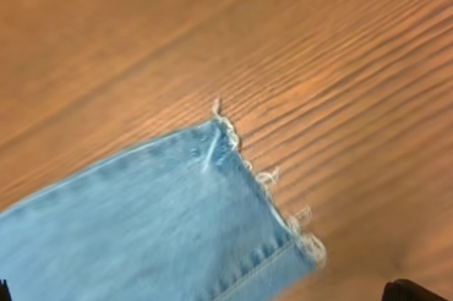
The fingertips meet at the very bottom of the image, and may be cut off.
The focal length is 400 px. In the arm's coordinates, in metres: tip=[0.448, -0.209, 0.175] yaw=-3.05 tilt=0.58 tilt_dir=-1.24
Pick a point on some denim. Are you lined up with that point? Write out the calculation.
Denim: pixel (145, 251)
Spot straight below the gripper: (237, 241)
Offset right in the picture ≈ -0.064 m
Offset up in the picture ≈ -0.008 m
Picture right, in the arm's axes = (cos(yaw), sin(yaw)) = (cos(-3.05), sin(-3.05)) = (-0.996, -0.091)
Picture up, in the arm's axes = (-sin(yaw), cos(yaw)) = (0.091, -0.996)
Move = offset right × picture right + offset up × picture up = -0.064 × (-0.996, -0.091) + (-0.008) × (0.091, -0.996) = (0.063, 0.014) m
Target = tip + move = (0.448, -0.209) + (0.063, 0.014) = (0.511, -0.195) m
Distance to move = √(0.063² + 0.014²) = 0.065 m
Lined up (within 0.02 m)? 0.065 ≥ 0.02, so no
